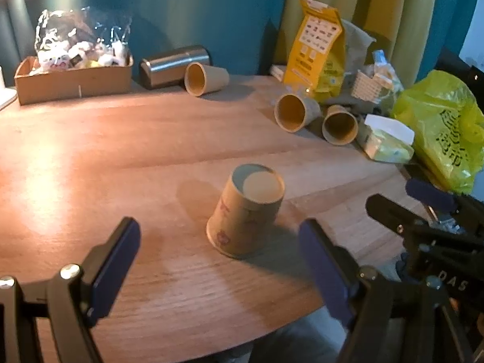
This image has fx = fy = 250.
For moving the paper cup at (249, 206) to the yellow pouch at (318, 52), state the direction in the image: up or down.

up

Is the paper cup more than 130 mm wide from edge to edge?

no

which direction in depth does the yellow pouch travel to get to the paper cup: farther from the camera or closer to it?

closer

